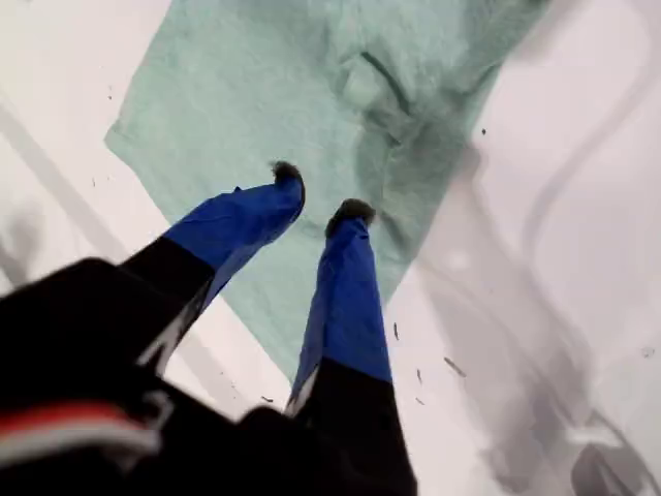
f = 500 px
### Estimate the distance that separates the point at pixel (290, 93) and the spot at pixel (247, 49). [centimeters]
4.0

### Determine whether the spot at pixel (577, 187) is positioned farther from the camera than the point at pixel (290, 93).
No.

### Give the 3D distance separating the spot at pixel (577, 187) and the spot at pixel (509, 419). [centimeters]
14.5

### Am I right that the spot at pixel (527, 20) is closer to the camera than the spot at pixel (247, 49), or not?
Yes.

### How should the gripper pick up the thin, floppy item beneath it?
Pinch a raised fold or an edge of the fabric between the fingertips and lift gently.

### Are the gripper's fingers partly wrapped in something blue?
Yes, both are.

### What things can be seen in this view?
Two gripper fingers, a pale green cloth, a white surface and small dark specks

